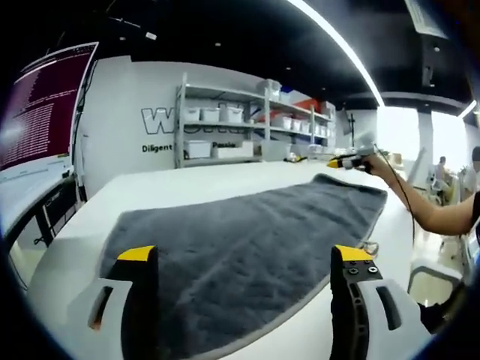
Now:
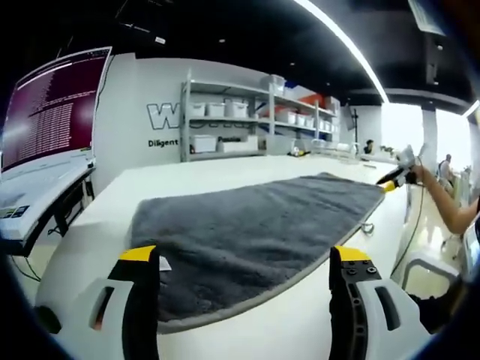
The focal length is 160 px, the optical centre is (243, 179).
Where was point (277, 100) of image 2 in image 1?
[272, 105]
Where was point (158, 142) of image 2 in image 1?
[152, 148]
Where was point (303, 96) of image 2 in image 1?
[299, 101]
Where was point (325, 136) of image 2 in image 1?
[321, 141]
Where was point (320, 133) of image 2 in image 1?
[316, 138]
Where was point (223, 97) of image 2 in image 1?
[218, 102]
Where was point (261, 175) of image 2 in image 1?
[257, 183]
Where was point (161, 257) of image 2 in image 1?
hidden
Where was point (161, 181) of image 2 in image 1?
[151, 189]
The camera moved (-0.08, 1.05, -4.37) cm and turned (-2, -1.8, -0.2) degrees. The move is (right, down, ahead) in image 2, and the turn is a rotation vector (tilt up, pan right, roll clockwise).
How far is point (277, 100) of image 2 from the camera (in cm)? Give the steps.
Match in image 1: (272, 105)
Lens distortion: too large to triangulate
Depth: about 311.2 cm
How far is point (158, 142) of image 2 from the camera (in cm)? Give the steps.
Match in image 1: (152, 148)
Lens distortion: too large to triangulate
Depth: about 237.7 cm
